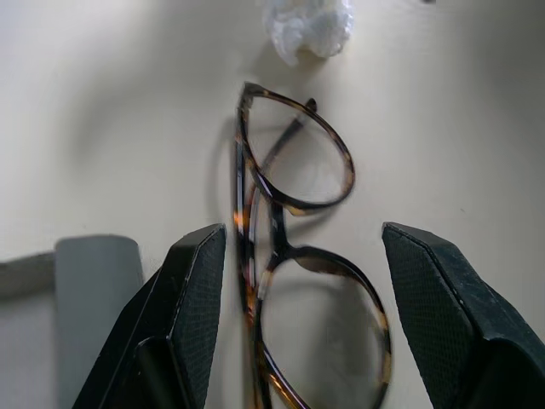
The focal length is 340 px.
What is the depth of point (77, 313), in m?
0.081
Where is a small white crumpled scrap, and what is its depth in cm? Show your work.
Position in the image: (306, 25)
Endpoints: (266, 32), (350, 32)
Span in the image = 350 − 266 = 84 px
Physical span ≈ 4.1 cm
Depth = focal length × physical span / span in the image = 340 × 4.1 / 84 = 16.6 cm
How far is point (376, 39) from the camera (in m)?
0.163
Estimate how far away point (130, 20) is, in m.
0.186
